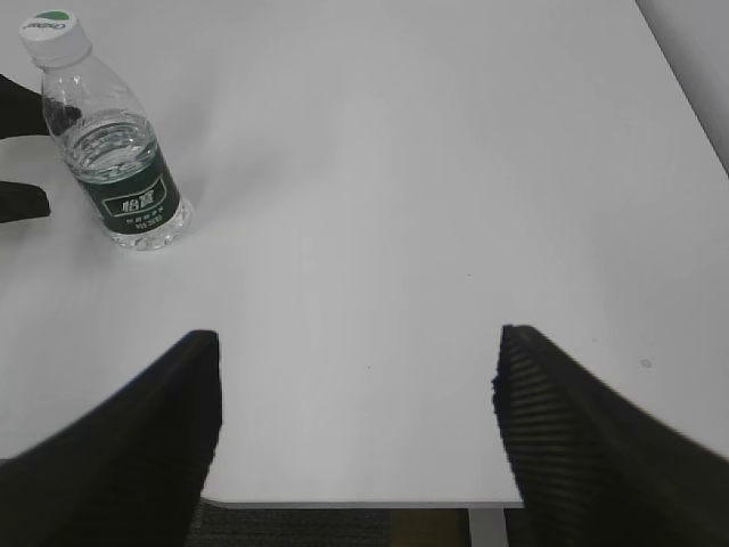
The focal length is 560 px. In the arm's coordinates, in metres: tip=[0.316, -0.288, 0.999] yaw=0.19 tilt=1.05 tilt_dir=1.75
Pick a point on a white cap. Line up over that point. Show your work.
White cap: pixel (57, 42)
Going straight down, the gripper lands at: (353, 546)
Gap right in the picture ≈ -0.160 m
Gap up in the picture ≈ 0.226 m
Picture right, in the arm's axes = (cos(yaw), sin(yaw)) = (cos(0.19), sin(0.19)) = (0.982, 0.189)
Picture up, in the arm's axes = (-sin(yaw), cos(yaw)) = (-0.189, 0.982)
Move = gap right * picture right + gap up * picture up = -0.160 * (0.982, 0.189) + 0.226 * (-0.189, 0.982) = (-0.200, 0.192) m
New position = tip + move = (0.316, -0.288) + (-0.200, 0.192) = (0.116, -0.096) m
Distance to move = sqrt((-0.200)^2 + 0.192^2) = 0.277 m
Lined up already (within 0.02 m)? 0.277 >= 0.02, so no
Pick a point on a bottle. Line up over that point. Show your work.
Bottle: pixel (103, 133)
Going straight down, the gripper lands at: (353, 546)
Gap right in the picture ≈ -0.155 m
Gap up in the picture ≈ 0.220 m
Picture right, in the arm's axes = (cos(yaw), sin(yaw)) = (cos(0.19), sin(0.19)) = (0.982, 0.189)
Picture up, in the arm's axes = (-sin(yaw), cos(yaw)) = (-0.189, 0.982)
Move = gap right * picture right + gap up * picture up = -0.155 * (0.982, 0.189) + 0.220 * (-0.189, 0.982) = (-0.194, 0.187) m
New position = tip + move = (0.316, -0.288) + (-0.194, 0.187) = (0.122, -0.101) m
Distance to move = sqrt((-0.194)^2 + 0.187^2) = 0.269 m
Lined up already (within 0.02 m)? 0.269 >= 0.02, so no
